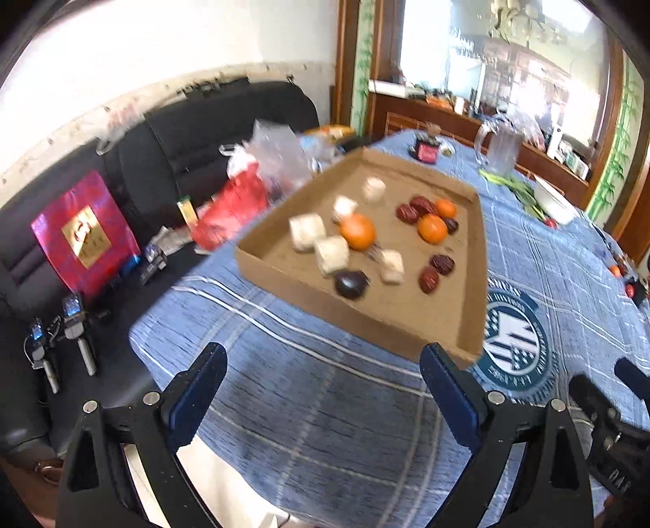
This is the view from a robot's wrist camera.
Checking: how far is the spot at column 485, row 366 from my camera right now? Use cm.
17.1 cm

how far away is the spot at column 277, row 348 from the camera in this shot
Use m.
0.168 m

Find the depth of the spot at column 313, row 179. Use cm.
27.6 cm

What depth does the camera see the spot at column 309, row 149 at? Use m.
0.956 m

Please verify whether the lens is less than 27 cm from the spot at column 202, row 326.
yes

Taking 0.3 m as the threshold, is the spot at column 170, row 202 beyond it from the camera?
yes

